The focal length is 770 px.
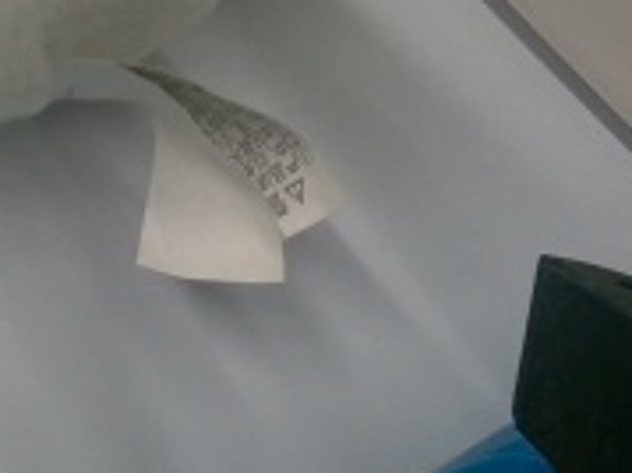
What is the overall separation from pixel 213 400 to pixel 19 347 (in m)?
0.05

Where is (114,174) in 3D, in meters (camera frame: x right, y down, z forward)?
(-0.060, -0.018, 0.222)

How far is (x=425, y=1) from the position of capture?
0.902 ft

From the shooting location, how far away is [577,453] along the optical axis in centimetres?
9.6

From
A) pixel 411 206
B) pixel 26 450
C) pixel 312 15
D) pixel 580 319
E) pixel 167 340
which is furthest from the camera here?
pixel 312 15

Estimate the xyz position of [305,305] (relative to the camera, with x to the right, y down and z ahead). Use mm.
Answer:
(-4, 19, 212)

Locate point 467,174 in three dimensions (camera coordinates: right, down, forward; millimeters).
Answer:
(43, -18, 242)

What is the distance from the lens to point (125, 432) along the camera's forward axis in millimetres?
186

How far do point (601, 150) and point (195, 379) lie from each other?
0.470ft

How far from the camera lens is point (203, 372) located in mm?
197

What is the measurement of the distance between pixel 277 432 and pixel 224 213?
0.06 m

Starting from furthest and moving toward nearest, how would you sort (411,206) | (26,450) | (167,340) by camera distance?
(411,206)
(167,340)
(26,450)

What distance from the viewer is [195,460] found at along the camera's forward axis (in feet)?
0.61

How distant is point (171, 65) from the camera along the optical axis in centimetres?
24.5

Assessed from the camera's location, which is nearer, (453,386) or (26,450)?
(26,450)

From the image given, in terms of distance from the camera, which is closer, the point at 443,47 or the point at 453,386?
the point at 453,386

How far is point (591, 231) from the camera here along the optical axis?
239 mm

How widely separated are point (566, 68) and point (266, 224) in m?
0.13

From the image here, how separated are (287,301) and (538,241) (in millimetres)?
75

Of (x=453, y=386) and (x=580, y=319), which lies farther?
(x=453, y=386)

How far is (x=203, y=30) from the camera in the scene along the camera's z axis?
0.835 ft

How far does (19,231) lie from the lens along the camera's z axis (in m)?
0.21

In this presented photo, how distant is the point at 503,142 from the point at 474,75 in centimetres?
2.7
